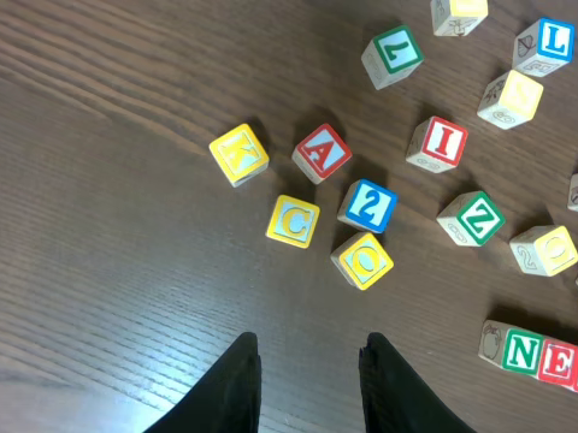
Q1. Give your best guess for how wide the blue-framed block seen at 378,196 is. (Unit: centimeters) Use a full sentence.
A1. The blue-framed block seen at 378,196 is approximately 3.0 centimeters in width.

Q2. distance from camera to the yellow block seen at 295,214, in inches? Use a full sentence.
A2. Seen from the camera, the yellow block seen at 295,214 lies at a depth of 10.4 inches.

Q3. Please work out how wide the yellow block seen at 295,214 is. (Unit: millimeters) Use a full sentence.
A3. A gripper closing on the yellow block seen at 295,214 needs an opening of about 29 millimeters.

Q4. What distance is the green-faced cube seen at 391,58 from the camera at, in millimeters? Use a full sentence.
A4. From the viewpoint of this photo, the green-faced cube seen at 391,58 is 279 millimeters away.

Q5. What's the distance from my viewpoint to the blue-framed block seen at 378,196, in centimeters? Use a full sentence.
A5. The camera sees the blue-framed block seen at 378,196 at a depth of 27.2 centimeters.

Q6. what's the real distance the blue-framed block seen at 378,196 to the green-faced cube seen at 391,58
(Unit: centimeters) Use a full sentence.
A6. The green-faced cube seen at 391,58 lies at a distance from the blue-framed block seen at 378,196 of about 10.0 centimeters.

